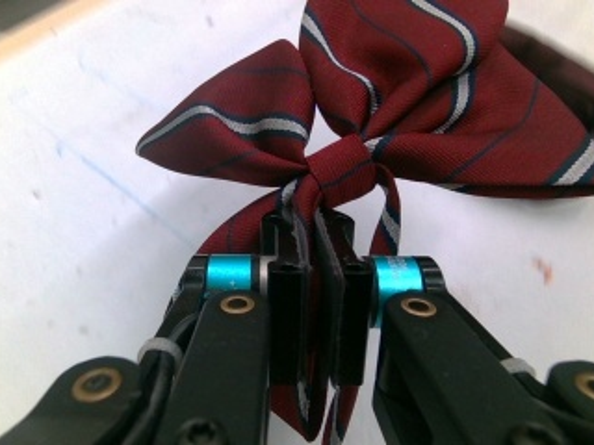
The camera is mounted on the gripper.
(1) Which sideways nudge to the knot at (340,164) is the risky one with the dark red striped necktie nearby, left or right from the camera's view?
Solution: Right
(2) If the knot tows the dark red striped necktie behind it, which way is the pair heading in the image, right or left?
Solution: Left
